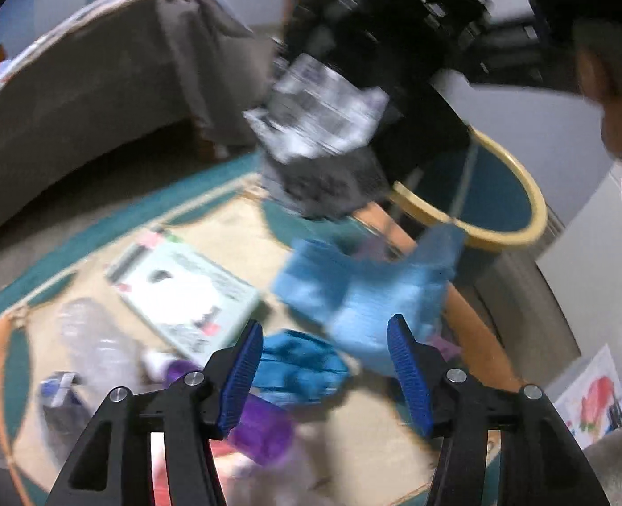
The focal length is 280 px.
Question: What's the distance to the teal bin at pixel column 496, row 184 from the camera position? Roughly is fine. Say it as you would aloud. It may not be in the frame, in which case answer absent.
Answer: Fourteen inches.

